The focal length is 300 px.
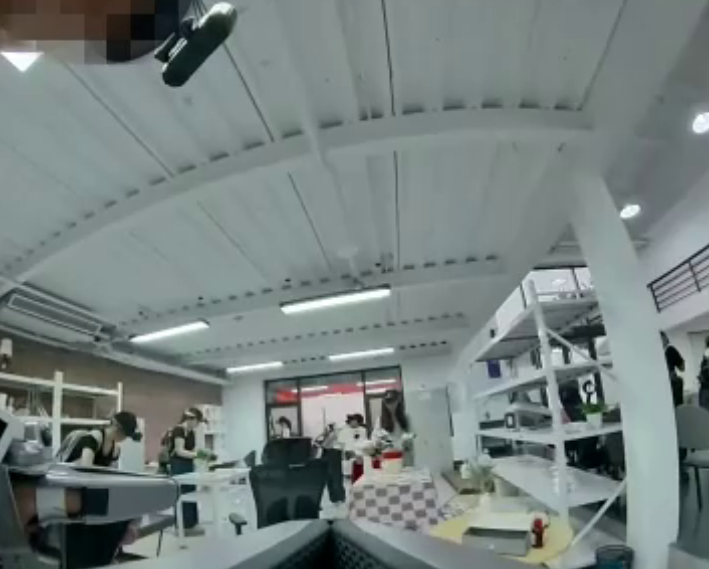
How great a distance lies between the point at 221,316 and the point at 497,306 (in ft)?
11.98

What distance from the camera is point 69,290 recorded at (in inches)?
106.68

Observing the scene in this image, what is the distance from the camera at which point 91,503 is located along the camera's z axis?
0.12 metres

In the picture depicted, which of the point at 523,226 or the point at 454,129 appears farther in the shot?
the point at 523,226

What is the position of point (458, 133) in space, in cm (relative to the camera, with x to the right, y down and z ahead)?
(57.9, -86.2, 167.8)

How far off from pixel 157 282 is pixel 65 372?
2.35 metres

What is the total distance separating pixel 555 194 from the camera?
7.191 feet

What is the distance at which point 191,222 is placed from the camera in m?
2.34

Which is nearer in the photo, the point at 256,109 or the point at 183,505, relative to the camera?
the point at 256,109

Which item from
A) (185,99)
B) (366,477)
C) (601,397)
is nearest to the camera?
(185,99)

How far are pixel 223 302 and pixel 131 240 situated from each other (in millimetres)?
1512

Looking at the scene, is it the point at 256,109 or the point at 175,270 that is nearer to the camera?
the point at 256,109

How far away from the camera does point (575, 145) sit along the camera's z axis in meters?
1.84

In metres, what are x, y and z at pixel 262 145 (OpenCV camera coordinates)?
(-0.549, -0.877, 1.840)

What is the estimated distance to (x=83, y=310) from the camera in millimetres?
3047

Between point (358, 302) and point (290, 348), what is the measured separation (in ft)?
5.33

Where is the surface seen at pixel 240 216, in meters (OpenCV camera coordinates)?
(-0.908, -0.580, 2.409)

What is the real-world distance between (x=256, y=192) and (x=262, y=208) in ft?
0.58

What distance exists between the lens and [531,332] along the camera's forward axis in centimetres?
246.2

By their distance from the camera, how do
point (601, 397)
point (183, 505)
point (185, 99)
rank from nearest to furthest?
point (185, 99) < point (183, 505) < point (601, 397)

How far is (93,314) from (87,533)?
14.682ft

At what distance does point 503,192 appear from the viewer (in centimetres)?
245.5

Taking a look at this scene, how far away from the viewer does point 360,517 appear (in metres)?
1.78
